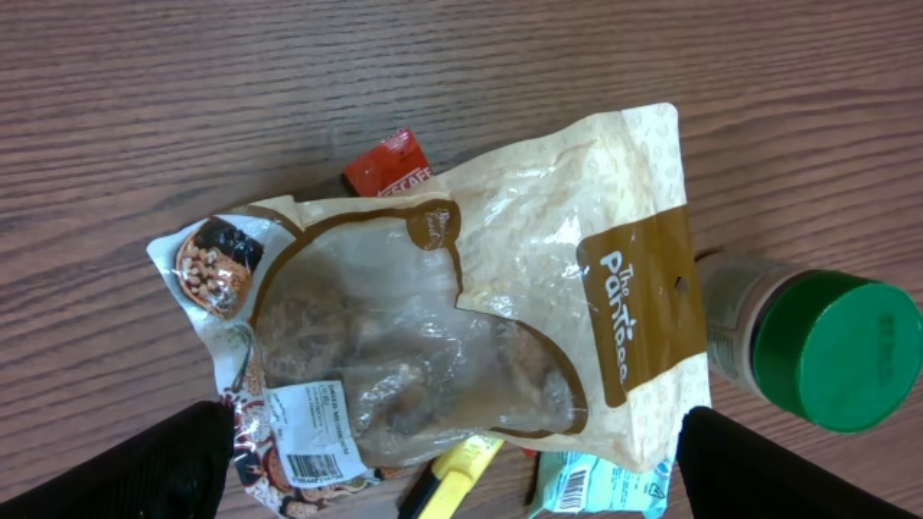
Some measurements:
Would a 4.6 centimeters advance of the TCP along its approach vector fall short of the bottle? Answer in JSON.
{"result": true}
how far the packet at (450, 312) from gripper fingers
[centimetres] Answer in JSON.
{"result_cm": 9.2}
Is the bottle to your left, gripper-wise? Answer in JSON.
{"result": false}
